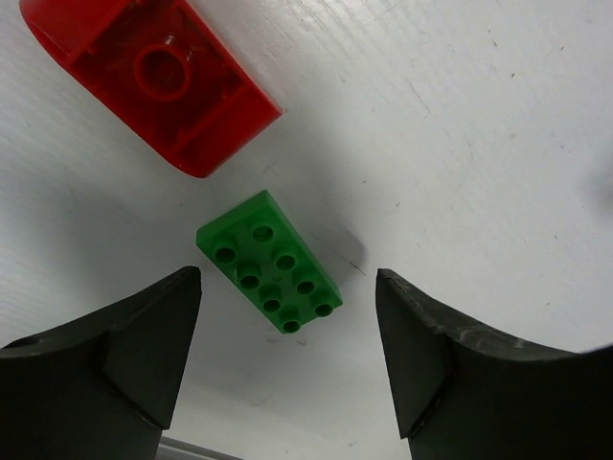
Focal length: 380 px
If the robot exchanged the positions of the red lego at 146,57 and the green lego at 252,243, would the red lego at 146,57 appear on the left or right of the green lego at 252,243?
right
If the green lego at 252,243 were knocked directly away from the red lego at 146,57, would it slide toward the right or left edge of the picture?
right
